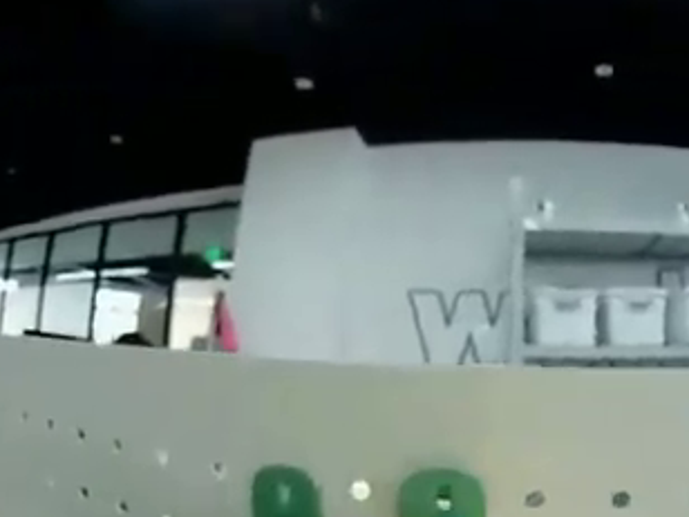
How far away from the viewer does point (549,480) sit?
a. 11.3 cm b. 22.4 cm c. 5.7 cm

a. 11.3 cm

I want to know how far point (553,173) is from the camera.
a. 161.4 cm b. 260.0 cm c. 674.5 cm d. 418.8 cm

b. 260.0 cm

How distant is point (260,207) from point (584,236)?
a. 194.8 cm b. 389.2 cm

a. 194.8 cm

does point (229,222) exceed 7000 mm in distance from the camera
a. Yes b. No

b. No

